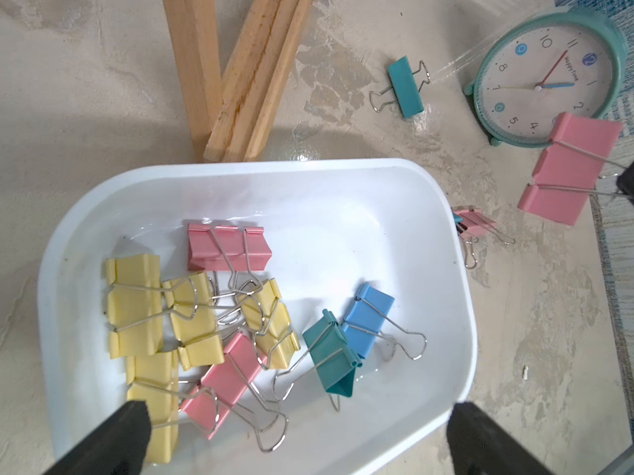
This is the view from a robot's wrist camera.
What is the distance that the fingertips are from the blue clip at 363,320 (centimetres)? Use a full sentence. The blue clip at 363,320 is located 15.6 cm from the end effector's fingertips.
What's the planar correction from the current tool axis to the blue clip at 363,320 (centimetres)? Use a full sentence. The sideways and vertical offset from the gripper's axis to the blue clip at 363,320 is 4.6 cm right and 7.6 cm down.
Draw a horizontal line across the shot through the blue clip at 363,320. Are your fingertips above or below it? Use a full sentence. The fingertips appear below the blue clip at 363,320 in the shot.
